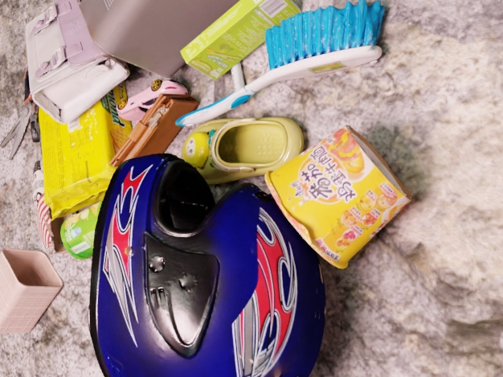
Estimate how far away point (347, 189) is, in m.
0.777
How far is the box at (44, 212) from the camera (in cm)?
122.9
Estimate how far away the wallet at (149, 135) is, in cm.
106.9
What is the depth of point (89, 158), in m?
1.152
